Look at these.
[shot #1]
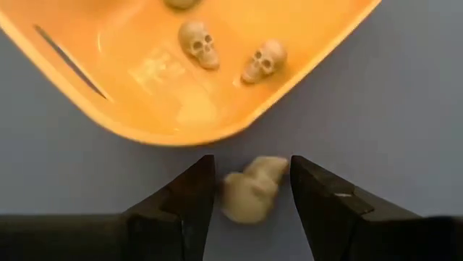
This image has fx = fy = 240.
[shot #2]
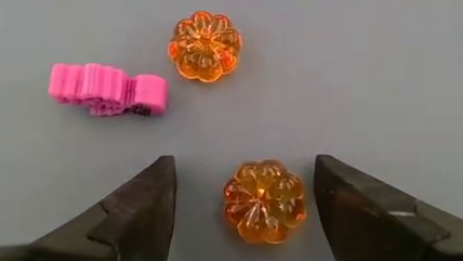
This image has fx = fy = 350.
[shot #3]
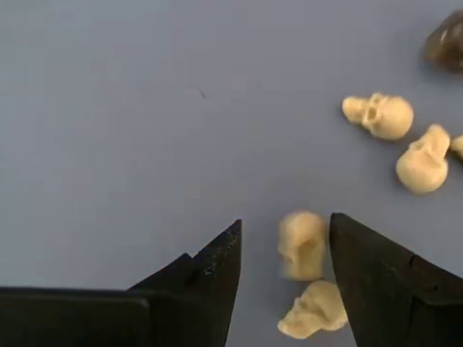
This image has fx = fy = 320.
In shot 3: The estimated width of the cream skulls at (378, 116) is 0.6 in.
